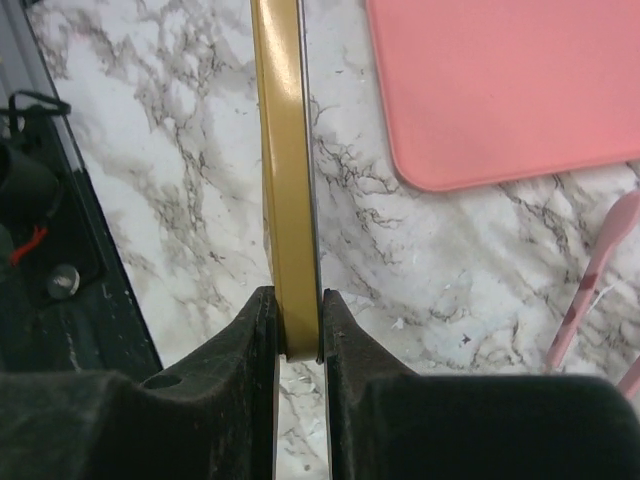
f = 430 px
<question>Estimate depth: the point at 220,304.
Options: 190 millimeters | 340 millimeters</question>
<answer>340 millimeters</answer>
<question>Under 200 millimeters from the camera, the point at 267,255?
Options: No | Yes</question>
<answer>No</answer>
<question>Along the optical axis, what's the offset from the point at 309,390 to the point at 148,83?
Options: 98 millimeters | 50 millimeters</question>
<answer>98 millimeters</answer>
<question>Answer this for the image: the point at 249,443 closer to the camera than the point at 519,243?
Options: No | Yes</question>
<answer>Yes</answer>
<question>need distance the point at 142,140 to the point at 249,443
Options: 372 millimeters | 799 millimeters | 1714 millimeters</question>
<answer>372 millimeters</answer>
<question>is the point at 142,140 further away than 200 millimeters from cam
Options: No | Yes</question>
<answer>Yes</answer>
